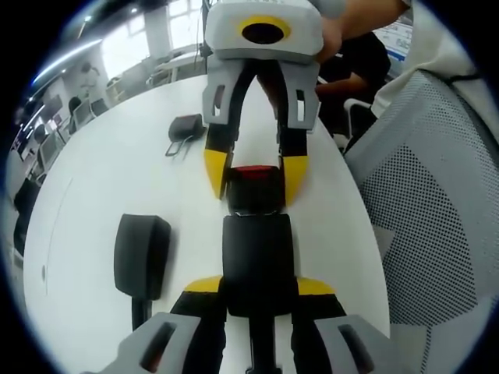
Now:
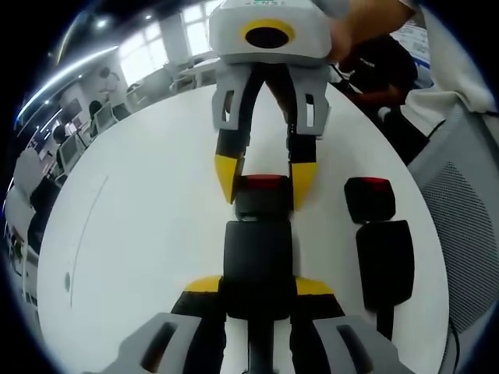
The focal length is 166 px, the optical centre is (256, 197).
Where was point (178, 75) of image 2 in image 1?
[154, 70]
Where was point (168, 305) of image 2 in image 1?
[94, 276]
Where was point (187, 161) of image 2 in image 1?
[122, 159]
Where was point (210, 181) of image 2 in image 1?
[131, 175]
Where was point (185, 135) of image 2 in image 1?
[129, 134]
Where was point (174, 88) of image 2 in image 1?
[150, 82]
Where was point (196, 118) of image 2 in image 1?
[143, 117]
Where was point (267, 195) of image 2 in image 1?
moved
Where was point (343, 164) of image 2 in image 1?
[250, 153]
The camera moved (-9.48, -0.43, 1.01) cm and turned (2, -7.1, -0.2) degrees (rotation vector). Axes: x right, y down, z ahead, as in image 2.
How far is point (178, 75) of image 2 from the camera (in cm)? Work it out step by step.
In image 1: (154, 70)
Lens distortion: too large to triangulate
Depth by eye ≈ 159.6 cm
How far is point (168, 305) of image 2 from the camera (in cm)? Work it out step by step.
In image 1: (94, 276)
Lens distortion: too large to triangulate
Depth by eye ≈ 11.4 cm
